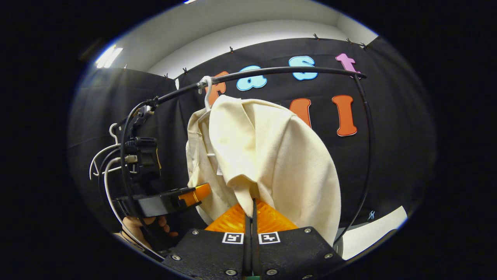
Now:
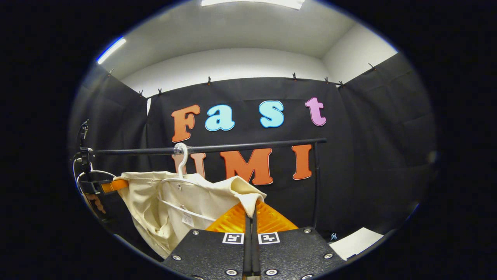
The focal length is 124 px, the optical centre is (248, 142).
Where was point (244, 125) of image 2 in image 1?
[276, 80]
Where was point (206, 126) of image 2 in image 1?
[238, 87]
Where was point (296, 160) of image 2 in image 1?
[339, 113]
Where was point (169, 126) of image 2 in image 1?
[202, 98]
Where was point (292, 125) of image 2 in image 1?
[328, 77]
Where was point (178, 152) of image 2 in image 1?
[201, 85]
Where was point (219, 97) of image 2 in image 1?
[245, 60]
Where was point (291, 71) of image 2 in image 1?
[311, 33]
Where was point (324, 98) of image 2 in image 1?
[353, 55]
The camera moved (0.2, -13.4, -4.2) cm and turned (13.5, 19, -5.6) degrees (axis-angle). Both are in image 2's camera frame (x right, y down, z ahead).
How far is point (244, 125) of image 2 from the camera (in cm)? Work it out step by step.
In image 1: (276, 80)
Lens distortion: too large to triangulate
Estimated depth: about 91.1 cm
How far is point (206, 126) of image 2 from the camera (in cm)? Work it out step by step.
In image 1: (238, 87)
Lens distortion: too large to triangulate
Estimated depth: about 91.5 cm
